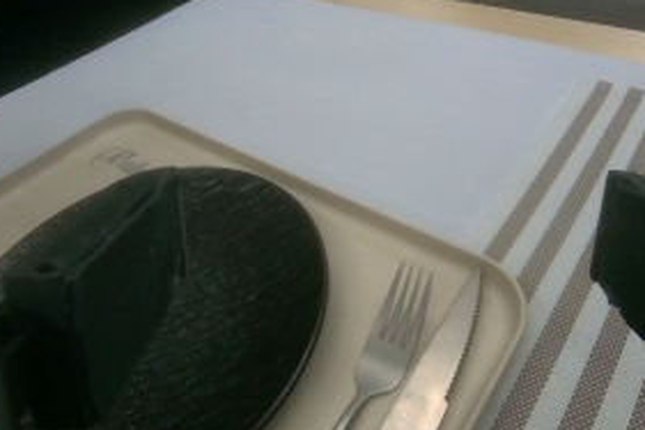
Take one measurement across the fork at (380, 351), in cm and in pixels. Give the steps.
Physical size ≈ 2.2 cm
Endpoints: (365, 344), (407, 363)
Size in the image = √((407 − 365)² + (363 − 344)²) = 46 px
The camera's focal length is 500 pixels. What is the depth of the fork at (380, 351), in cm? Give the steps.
Distance from the camera = focal length × physical size / size in the image = 500 × 2.2 / 46 = 23.9 cm
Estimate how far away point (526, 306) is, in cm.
24.2
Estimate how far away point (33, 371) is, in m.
0.063
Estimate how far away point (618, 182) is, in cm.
8.7
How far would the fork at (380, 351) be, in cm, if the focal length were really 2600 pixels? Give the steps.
Distance from the camera = focal length × physical size / size in the image = 2600 × 2.2 / 46 = 124.3 cm
